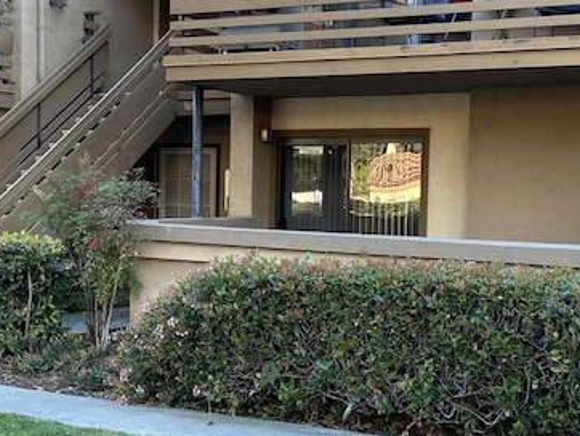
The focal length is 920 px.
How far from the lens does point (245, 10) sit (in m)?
11.2

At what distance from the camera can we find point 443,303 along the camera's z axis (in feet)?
21.4

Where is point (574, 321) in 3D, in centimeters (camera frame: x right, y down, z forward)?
(190, 69, 609)

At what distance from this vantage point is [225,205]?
15.1m

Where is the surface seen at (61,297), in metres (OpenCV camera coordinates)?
(-2.36, 0.82, 9.56)

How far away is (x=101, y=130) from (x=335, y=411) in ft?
25.8

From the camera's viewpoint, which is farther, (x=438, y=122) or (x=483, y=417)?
(x=438, y=122)

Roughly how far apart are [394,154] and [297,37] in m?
2.42

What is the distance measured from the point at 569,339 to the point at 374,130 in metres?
6.57

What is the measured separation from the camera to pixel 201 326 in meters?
7.41

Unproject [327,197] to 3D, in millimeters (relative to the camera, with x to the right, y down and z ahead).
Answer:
(529, -280, 12855)

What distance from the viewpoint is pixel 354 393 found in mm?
6789

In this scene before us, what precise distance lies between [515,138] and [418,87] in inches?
53.2

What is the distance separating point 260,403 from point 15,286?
3.31 meters

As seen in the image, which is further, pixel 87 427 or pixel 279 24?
pixel 279 24

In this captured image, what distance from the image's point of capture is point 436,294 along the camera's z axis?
21.5 feet

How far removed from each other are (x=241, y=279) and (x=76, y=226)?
2549 mm

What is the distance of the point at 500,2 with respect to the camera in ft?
31.4

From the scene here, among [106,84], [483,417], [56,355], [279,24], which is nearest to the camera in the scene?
[483,417]

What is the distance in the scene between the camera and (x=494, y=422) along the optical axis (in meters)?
6.38

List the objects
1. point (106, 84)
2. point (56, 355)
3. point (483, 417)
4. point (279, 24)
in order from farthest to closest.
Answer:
point (106, 84) → point (279, 24) → point (56, 355) → point (483, 417)

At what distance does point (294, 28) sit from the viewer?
442 inches

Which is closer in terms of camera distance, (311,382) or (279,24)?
(311,382)
